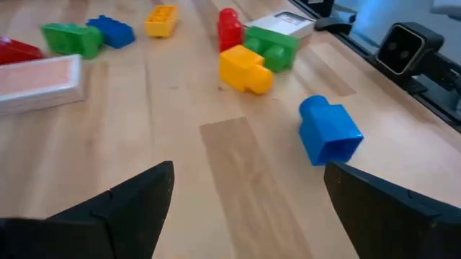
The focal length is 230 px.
gripper tip distance to the blue brick (mm): 91
